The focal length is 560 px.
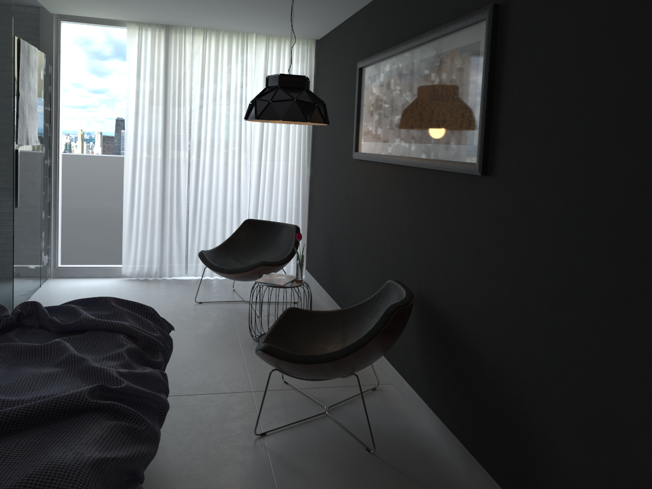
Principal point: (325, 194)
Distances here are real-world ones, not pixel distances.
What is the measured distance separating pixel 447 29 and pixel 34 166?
12.2ft

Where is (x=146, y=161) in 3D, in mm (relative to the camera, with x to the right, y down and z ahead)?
(-1761, -322, 5505)

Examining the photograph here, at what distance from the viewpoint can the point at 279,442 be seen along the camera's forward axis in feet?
8.85

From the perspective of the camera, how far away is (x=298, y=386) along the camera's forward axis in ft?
10.9

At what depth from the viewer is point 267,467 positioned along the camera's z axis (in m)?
2.49

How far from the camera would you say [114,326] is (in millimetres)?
2392

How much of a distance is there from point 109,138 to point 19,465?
4.35 m

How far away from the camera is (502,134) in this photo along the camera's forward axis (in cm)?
233

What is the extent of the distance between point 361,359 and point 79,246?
12.8ft

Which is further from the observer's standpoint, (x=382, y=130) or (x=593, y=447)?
(x=382, y=130)

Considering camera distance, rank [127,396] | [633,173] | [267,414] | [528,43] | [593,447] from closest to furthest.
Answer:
1. [633,173]
2. [593,447]
3. [127,396]
4. [528,43]
5. [267,414]

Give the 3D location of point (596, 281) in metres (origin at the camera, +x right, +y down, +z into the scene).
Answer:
(0.85, 0.27, 1.77)

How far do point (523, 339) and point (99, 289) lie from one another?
4140 millimetres

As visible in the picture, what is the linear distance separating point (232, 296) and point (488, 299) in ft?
10.5

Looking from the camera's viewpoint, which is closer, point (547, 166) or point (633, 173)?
point (633, 173)

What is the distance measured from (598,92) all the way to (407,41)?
1.64 meters

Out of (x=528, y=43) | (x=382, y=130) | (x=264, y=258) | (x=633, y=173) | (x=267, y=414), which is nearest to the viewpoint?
(x=633, y=173)

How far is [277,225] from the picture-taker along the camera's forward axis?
5235 mm

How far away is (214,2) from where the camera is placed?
14.3 feet

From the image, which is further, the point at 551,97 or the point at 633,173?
the point at 551,97

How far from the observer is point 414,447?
8.89ft

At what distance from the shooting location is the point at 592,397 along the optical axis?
1.77m

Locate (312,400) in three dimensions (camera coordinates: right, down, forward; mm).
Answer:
(-73, 1156, 3149)
